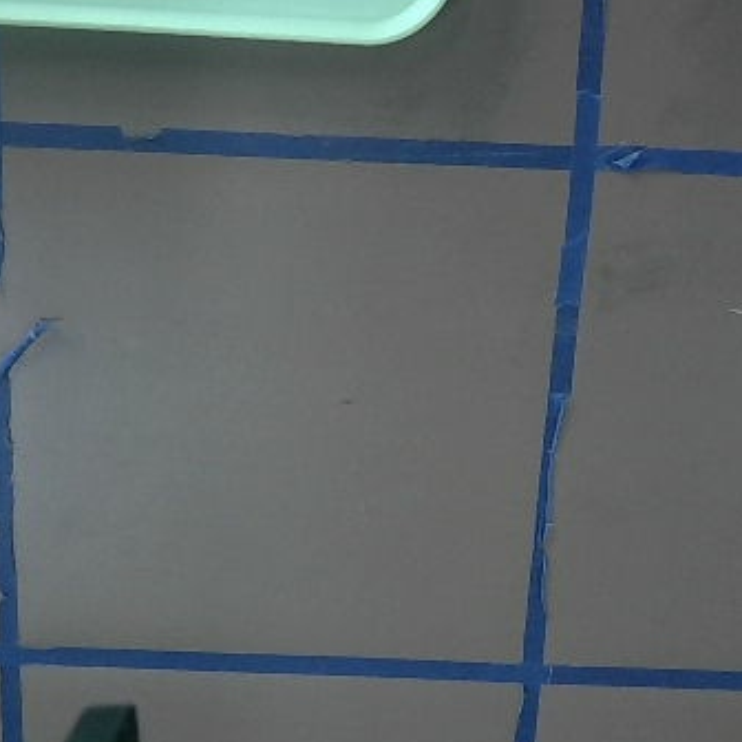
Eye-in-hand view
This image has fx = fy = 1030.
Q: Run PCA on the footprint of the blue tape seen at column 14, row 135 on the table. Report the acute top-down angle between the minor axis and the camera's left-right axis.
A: 84 degrees
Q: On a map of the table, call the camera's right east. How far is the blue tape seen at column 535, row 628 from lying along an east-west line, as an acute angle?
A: 88 degrees
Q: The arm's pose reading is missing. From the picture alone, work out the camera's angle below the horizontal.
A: 74 degrees
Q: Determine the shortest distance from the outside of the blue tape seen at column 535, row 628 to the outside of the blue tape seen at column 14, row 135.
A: 9.8 centimeters
